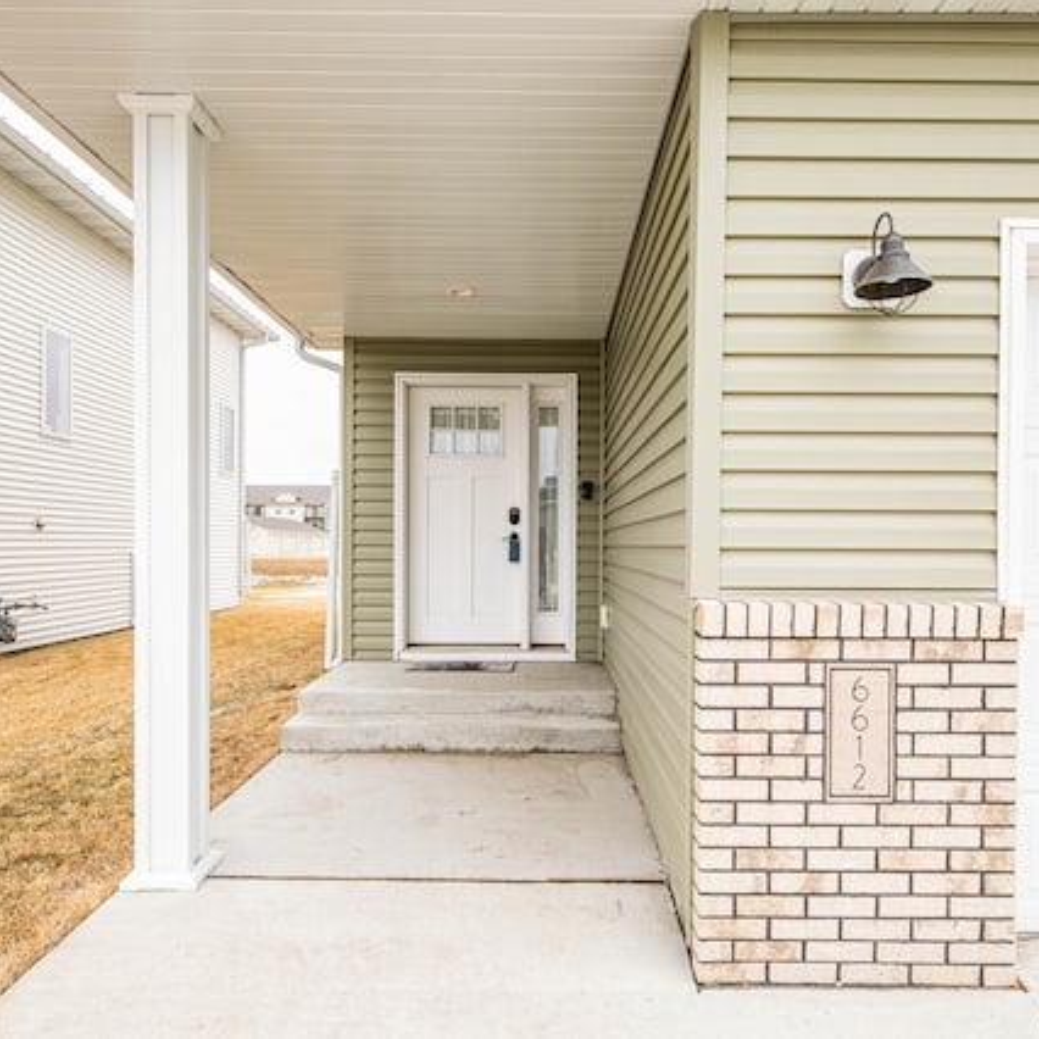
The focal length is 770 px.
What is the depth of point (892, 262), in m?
1.91
